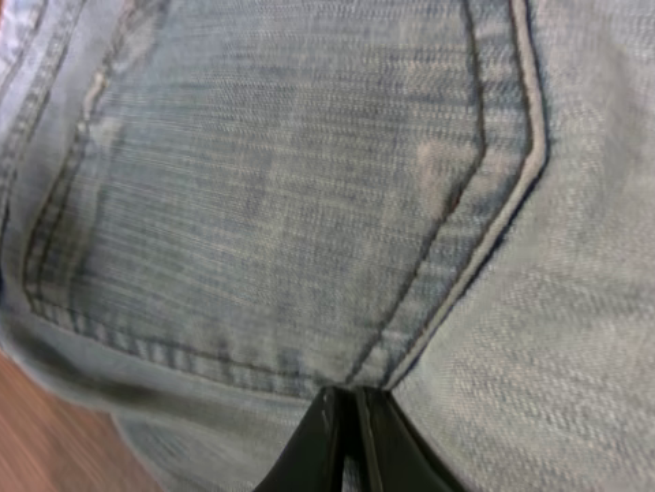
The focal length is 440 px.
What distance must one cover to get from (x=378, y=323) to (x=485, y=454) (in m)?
0.031

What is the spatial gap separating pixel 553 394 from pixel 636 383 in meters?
0.013

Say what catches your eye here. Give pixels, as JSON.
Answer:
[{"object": "denim", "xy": [336, 163]}]

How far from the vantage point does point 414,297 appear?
0.089m

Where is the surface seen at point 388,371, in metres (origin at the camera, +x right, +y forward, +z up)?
(0.013, 0.092, -0.026)

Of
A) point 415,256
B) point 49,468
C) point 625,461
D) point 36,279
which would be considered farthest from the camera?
point 49,468

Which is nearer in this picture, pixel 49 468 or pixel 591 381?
pixel 591 381

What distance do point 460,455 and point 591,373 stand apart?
0.028 m

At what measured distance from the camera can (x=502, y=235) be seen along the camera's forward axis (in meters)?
0.084

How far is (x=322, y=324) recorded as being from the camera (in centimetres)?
9.6

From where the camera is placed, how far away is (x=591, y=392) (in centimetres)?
7.1

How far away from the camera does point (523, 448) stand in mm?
74

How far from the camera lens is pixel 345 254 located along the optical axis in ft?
0.307

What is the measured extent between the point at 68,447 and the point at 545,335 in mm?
174

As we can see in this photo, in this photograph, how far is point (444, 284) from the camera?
0.287 ft

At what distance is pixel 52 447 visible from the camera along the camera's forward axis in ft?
0.581

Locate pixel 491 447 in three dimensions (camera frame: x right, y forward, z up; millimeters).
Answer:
(30, 77, -36)

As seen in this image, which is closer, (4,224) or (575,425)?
(575,425)
